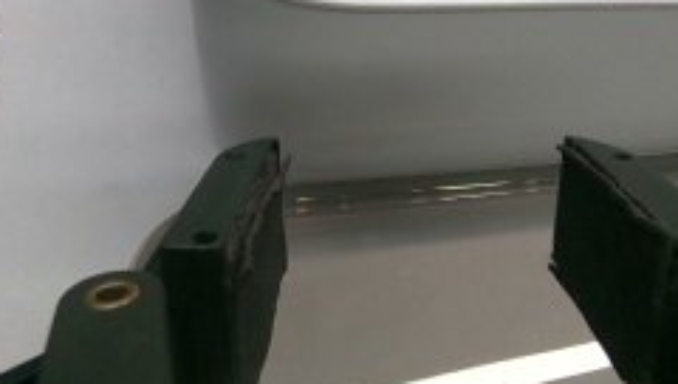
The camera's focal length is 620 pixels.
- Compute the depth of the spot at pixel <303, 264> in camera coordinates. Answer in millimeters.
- 180mm
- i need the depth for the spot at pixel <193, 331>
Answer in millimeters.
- 75mm
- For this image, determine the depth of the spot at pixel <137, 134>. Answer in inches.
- 7.9in
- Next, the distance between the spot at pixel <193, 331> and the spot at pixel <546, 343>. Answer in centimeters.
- 12.9cm
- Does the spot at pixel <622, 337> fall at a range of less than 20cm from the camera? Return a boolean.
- true
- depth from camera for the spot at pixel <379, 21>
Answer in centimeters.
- 13.6cm
